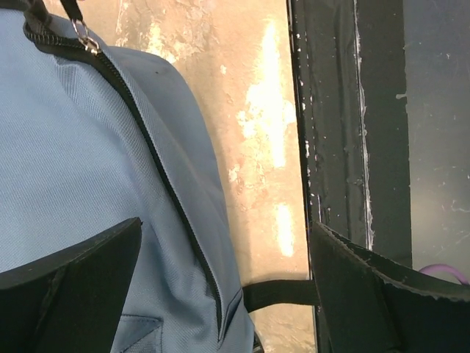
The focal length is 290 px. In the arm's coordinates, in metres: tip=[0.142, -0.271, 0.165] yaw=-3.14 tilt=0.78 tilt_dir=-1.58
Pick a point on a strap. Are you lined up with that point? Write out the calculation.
Strap: at (261, 294)
Where the gripper would land if it went straight down: (226, 200)
Offset right in the picture ≈ 0.039 m
Offset up in the picture ≈ -0.112 m
Picture right, in the arm's axes = (cos(yaw), sin(yaw)) = (cos(-3.14), sin(-3.14)) = (-1.000, -0.002)
Picture up, in the arm's axes = (-sin(yaw), cos(yaw)) = (0.002, -1.000)
Move = offset right × picture right + offset up × picture up = 0.039 × (-1.000, -0.002) + (-0.112) × (0.002, -1.000) = (-0.039, 0.112) m
New position = tip + move = (0.142, -0.271) + (-0.039, 0.112) = (0.103, -0.159) m
Length of the move = √((-0.039)² + 0.112²) = 0.119 m
Lined up (within 0.02 m)? 0.119 ≥ 0.02, so no
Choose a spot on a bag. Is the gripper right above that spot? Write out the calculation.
Bag: at (108, 157)
Where the gripper would land if it went straight down: (226, 200)
Offset right in the picture ≈ -0.074 m
Offset up in the picture ≈ 0.034 m
Picture right, in the arm's axes = (cos(yaw), sin(yaw)) = (cos(-3.14), sin(-3.14)) = (-1.000, -0.002)
Picture up, in the arm's axes = (-sin(yaw), cos(yaw)) = (0.002, -1.000)
Move = offset right × picture right + offset up × picture up = -0.074 × (-1.000, -0.002) + 0.034 × (0.002, -1.000) = (0.074, -0.034) m
New position = tip + move = (0.142, -0.271) + (0.074, -0.034) = (0.216, -0.305) m
Length of the move = √(0.074² + (-0.034)²) = 0.081 m
Lined up (within 0.02 m)? 0.081 ≥ 0.02, so no
